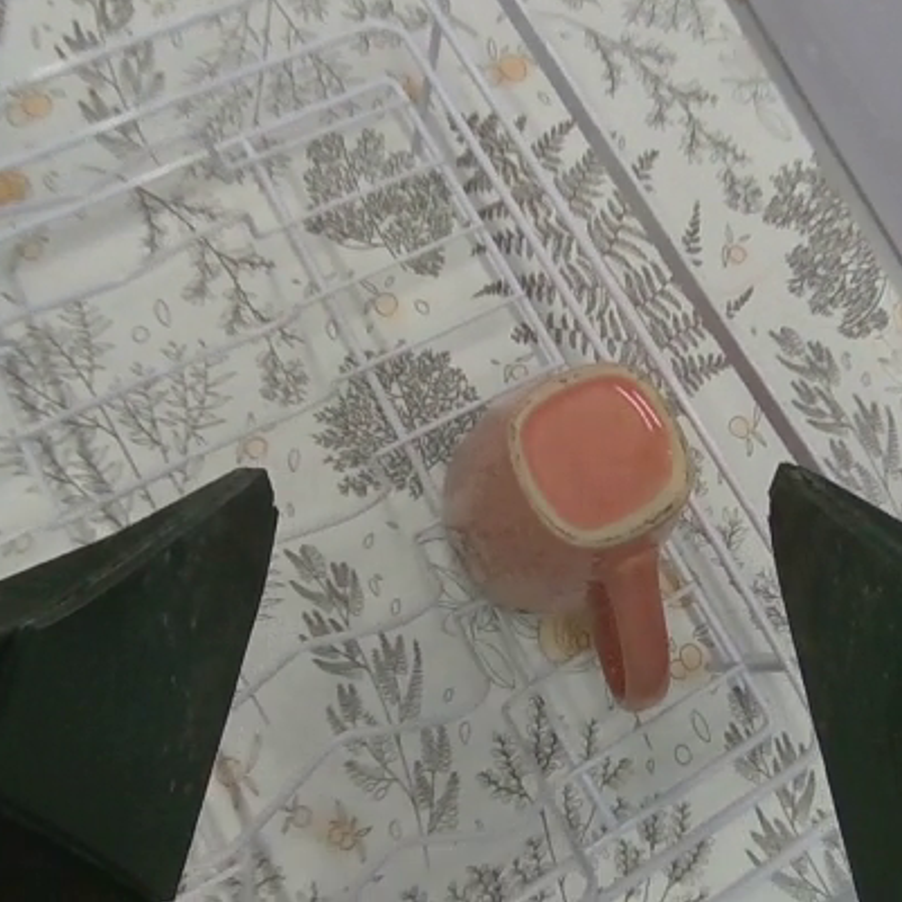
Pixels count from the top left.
Query: How far is the mug in front of your fingers, counting only the direction they point? Report lengths in millimetres. Reply in plain English.
Result: I'd say 36 mm.
Query: Is the mug on the gripper's line, within 37 mm? Answer yes or no.
Result: No.
